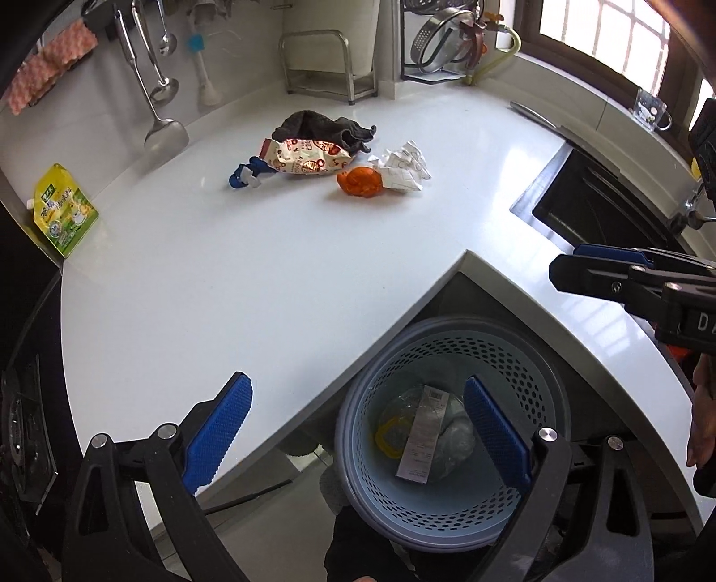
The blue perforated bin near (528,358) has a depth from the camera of 0.28 m.
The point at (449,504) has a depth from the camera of 0.29 m.
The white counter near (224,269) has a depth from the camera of 0.26 m.
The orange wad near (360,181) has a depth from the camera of 0.28 m.
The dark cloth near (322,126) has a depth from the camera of 0.30 m.
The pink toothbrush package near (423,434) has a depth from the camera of 0.44 m.
